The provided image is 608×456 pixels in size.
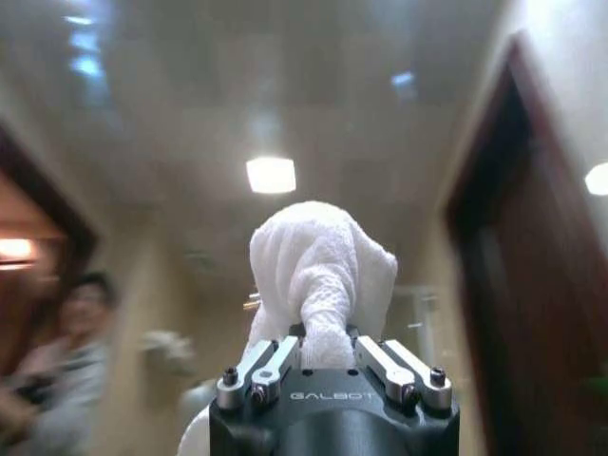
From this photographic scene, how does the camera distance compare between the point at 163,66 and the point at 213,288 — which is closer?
the point at 163,66

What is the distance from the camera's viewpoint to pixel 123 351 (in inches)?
69.27

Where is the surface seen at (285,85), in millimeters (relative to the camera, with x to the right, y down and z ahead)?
(-95, -495, 1347)

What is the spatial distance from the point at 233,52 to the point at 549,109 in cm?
112.2

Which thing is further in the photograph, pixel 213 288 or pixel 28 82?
pixel 213 288

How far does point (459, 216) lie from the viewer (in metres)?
1.498

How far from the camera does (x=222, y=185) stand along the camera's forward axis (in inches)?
69.85

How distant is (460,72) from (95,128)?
175.1 centimetres

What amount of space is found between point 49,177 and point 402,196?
1858mm

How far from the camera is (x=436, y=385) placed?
0.125 meters

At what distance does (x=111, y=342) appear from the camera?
1.716 m

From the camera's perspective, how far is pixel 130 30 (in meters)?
1.236

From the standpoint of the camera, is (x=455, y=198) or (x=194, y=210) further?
(x=194, y=210)

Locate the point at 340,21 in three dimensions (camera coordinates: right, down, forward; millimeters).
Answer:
(128, -614, 1169)

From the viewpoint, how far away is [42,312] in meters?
1.652

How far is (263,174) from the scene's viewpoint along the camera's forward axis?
1673 mm

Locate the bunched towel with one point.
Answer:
(317,271)

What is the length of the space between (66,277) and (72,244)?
15.3cm
